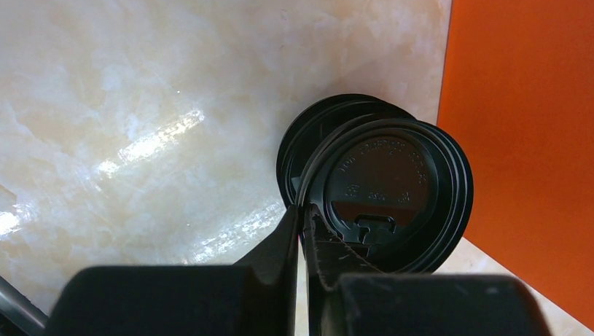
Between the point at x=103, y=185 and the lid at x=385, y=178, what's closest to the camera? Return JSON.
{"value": "lid at x=385, y=178"}

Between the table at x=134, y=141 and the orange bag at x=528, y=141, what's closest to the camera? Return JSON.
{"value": "orange bag"}

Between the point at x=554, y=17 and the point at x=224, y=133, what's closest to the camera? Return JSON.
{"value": "point at x=554, y=17"}

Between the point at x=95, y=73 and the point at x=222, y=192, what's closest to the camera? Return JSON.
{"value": "point at x=95, y=73"}

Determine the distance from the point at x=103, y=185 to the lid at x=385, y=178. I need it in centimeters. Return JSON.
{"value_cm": 17.0}

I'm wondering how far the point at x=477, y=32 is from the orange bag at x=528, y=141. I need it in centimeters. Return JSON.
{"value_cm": 7.4}

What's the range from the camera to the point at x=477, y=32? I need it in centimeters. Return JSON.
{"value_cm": 18.5}

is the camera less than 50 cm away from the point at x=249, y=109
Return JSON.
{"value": true}

